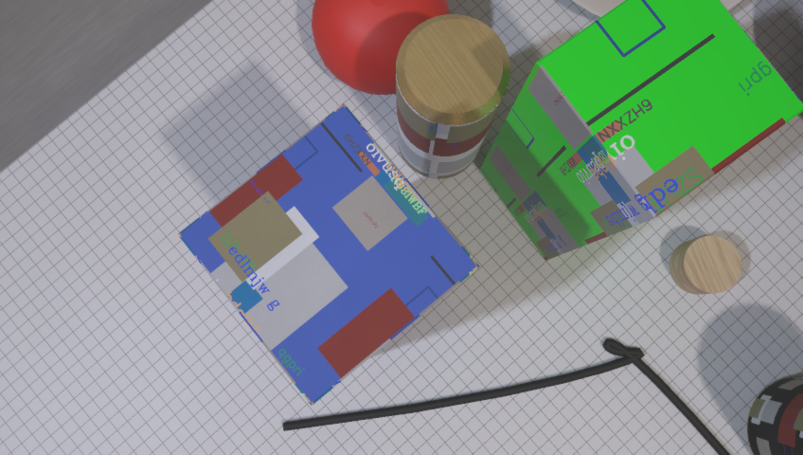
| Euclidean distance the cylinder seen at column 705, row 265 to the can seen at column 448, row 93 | 21 cm |
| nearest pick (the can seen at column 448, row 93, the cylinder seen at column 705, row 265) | The can |
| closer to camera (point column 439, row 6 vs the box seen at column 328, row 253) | The box seen at column 328, row 253 |
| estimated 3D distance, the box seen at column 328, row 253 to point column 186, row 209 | 24 cm |
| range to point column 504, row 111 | 45 cm |
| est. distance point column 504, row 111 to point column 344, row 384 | 20 cm |
